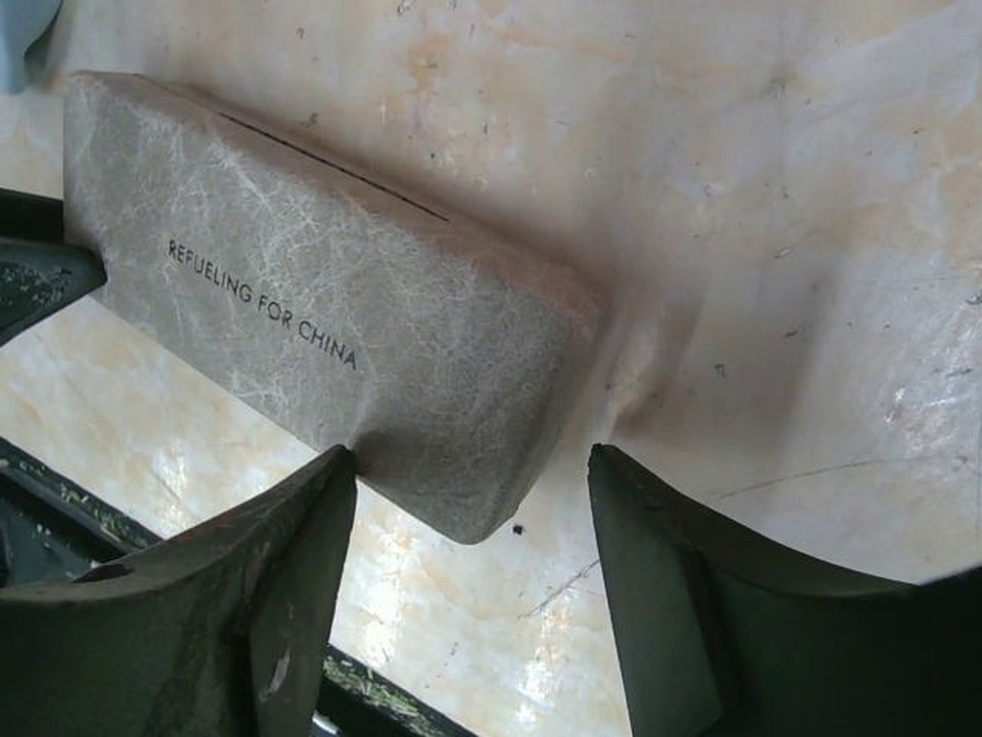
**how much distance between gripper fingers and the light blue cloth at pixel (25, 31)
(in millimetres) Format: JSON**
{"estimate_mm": 207}

